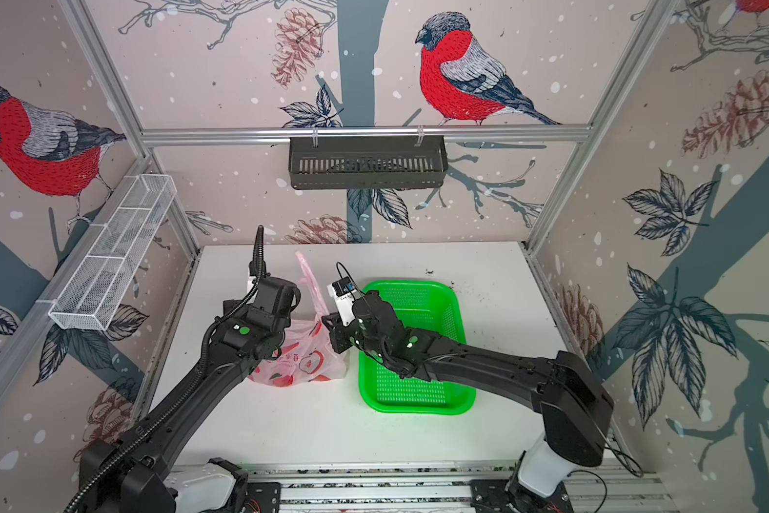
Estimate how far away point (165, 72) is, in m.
0.866
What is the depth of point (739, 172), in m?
0.592
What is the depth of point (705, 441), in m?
0.661
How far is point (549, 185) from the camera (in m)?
1.106
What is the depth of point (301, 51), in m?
0.848
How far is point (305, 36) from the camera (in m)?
0.824
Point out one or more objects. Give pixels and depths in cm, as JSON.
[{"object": "white wire mesh shelf", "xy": [112, 250], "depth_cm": 81.0}]
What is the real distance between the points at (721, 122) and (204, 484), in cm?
107.0
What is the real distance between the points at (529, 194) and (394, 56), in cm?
60.4
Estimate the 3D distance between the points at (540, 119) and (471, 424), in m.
0.815
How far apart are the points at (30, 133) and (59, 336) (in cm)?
39.0
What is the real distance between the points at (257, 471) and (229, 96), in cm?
92.2
